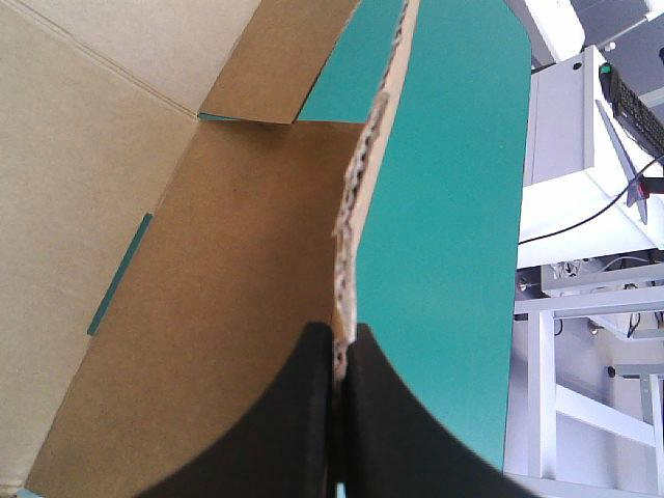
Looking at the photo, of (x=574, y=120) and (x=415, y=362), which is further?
(x=574, y=120)

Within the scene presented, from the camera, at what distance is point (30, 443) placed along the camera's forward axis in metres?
0.213

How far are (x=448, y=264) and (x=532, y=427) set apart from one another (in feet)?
3.016

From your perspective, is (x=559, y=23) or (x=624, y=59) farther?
(x=624, y=59)

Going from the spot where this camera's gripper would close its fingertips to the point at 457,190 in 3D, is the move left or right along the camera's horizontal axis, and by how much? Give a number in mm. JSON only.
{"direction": "right", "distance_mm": 106}

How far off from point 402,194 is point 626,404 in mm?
1950

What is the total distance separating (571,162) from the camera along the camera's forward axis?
901 millimetres

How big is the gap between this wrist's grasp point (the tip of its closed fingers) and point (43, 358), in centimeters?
16.1

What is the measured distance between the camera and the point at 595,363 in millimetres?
1885

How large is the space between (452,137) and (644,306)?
0.792 m

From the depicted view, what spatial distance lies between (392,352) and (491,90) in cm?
28.5

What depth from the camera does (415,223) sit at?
396 millimetres

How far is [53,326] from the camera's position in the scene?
22.6 cm

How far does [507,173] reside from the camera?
19.46 inches

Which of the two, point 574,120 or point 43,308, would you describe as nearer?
point 43,308

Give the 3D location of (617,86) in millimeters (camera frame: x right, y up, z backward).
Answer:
(498, 241, -899)

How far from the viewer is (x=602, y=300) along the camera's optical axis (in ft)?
3.495

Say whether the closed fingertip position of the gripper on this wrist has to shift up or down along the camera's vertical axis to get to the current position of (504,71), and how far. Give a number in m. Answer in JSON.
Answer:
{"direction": "up", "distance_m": 0.189}

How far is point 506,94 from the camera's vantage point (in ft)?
1.710

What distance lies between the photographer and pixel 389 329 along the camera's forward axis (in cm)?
35.9

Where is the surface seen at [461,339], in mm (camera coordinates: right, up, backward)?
(105, -93, -414)

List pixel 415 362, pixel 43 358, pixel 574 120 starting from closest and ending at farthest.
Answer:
pixel 43 358, pixel 415 362, pixel 574 120

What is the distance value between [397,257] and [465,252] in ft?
0.281

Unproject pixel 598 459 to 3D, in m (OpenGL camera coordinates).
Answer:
(0.848, -0.744, -1.642)

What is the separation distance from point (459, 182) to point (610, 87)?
0.630 meters

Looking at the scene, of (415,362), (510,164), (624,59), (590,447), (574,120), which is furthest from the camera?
(624,59)

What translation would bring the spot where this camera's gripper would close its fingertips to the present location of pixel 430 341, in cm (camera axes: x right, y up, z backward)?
(7.4, -5.7, -26.7)
